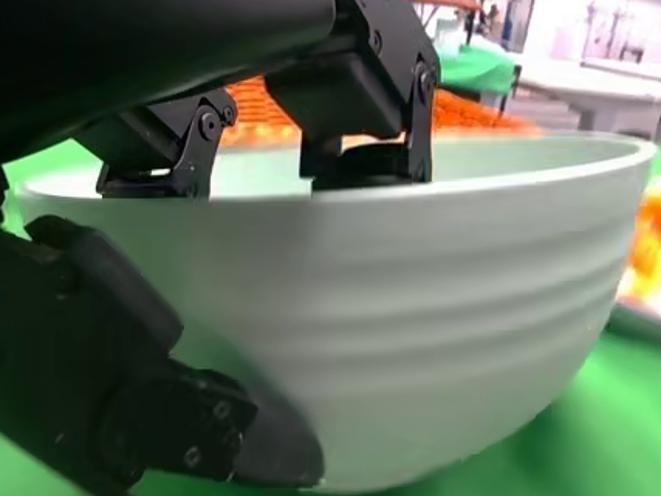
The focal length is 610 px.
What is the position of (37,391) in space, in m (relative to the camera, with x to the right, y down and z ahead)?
(-0.032, 0.016, 0.069)

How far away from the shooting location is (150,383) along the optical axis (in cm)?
7.6

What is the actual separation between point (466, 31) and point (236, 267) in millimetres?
1138

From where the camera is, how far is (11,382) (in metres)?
0.067

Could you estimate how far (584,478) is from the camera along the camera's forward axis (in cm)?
22.8

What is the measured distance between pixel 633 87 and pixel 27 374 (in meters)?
1.588

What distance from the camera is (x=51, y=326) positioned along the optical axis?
68mm

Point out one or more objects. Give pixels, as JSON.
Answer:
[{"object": "outer wall", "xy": [369, 338]}]

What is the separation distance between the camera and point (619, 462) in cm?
23.8

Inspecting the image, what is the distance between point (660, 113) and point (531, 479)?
1.875 m

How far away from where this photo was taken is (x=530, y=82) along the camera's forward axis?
1219 mm

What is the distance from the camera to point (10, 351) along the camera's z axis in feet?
0.217

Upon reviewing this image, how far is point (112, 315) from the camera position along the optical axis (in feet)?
0.236

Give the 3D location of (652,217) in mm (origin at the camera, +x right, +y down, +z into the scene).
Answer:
(208, -19, 383)
